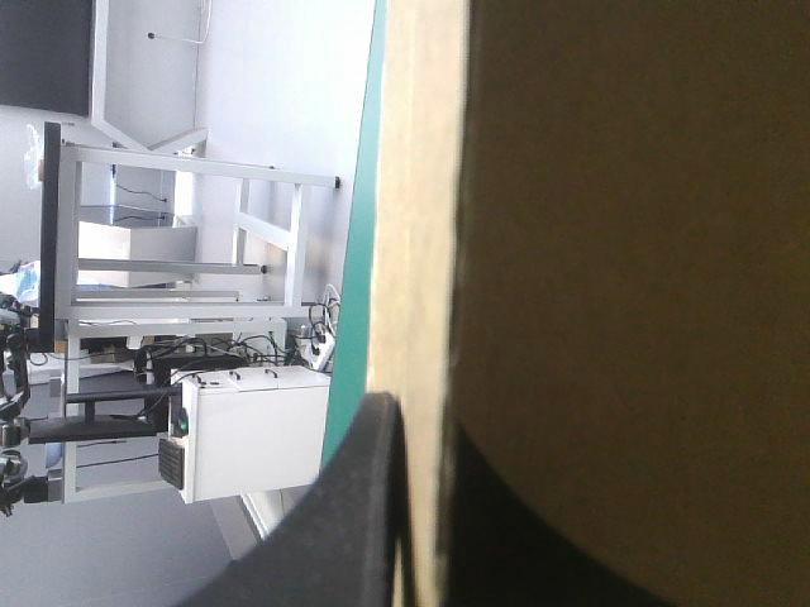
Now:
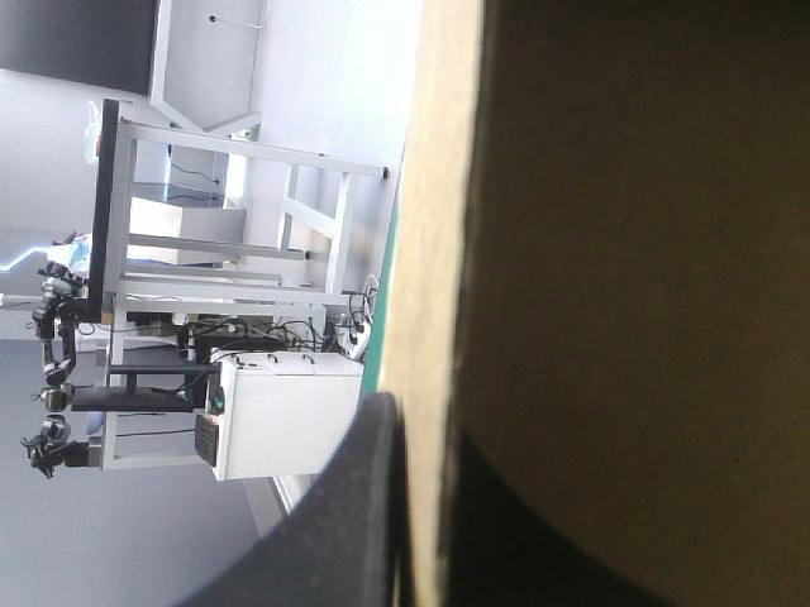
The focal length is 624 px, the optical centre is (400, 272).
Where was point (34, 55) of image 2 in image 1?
out of view
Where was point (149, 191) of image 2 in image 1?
[96, 214]
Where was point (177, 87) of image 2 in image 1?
[118, 107]
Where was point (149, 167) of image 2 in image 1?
[95, 189]
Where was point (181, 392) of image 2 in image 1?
[142, 417]
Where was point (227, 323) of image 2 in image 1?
[184, 343]
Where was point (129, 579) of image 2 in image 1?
out of view
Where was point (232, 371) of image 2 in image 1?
[193, 391]
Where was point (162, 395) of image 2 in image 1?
[122, 421]
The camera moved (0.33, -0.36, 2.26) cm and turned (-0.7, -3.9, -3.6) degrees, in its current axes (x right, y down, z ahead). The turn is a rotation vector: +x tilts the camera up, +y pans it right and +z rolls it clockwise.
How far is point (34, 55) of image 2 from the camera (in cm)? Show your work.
Match in image 1: out of view, so can't triangulate
Depth ≈ 319.7 cm
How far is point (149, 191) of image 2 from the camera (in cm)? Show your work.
Match in image 1: (96, 214)
Lens distortion: small
Corrected for the turn = (96, 214) rotated by (0.7, 3.9, 3.6) degrees = (151, 191)
Disparity in x = 151 - 149 = 2 px, too small to triangulate
Depth ≈ 358.9 cm
